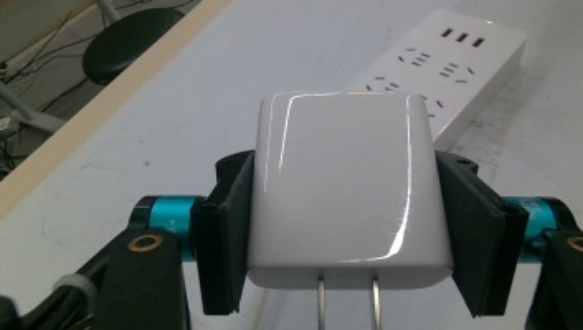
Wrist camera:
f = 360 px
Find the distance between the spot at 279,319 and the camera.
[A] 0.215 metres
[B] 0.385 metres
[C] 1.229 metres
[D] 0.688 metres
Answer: [A] 0.215 metres
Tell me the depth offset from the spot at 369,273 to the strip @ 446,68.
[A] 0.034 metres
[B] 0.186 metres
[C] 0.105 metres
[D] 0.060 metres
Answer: [B] 0.186 metres
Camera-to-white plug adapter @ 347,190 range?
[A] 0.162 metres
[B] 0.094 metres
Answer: [B] 0.094 metres
